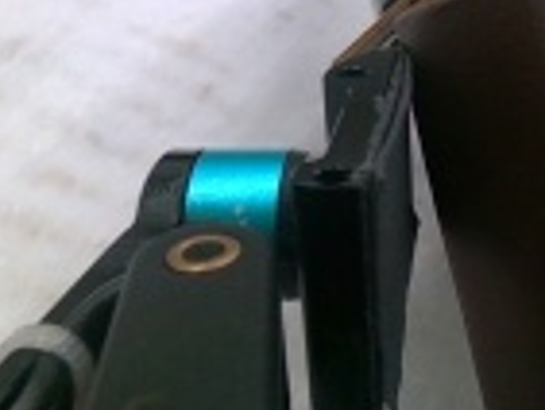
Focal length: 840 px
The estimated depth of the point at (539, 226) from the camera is 9.8 centimeters.
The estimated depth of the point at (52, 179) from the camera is 15.8 centimeters.
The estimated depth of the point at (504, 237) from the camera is 10.2 centimeters.
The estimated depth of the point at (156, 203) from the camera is 8.9 centimeters.
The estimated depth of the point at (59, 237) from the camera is 15.1 centimeters.
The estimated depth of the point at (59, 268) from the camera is 14.7 centimeters.
